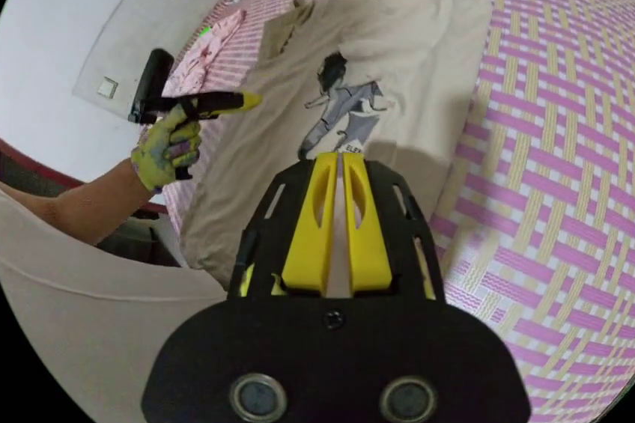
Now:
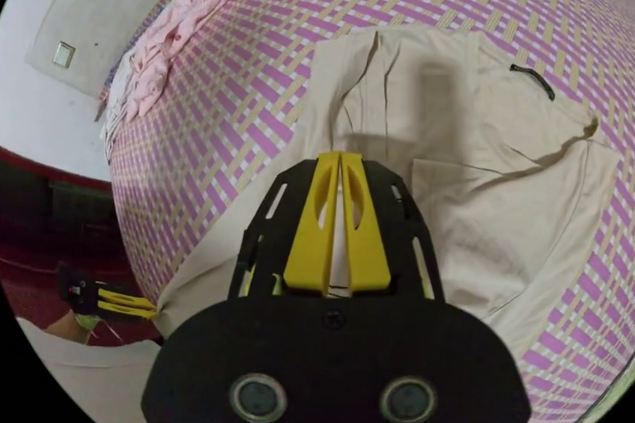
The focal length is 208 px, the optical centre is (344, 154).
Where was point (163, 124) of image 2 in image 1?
hidden
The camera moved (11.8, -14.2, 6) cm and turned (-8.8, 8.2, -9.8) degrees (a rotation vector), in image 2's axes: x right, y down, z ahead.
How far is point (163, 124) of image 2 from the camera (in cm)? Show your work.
In image 1: hidden, so can't triangulate
Depth ≈ 34.8 cm
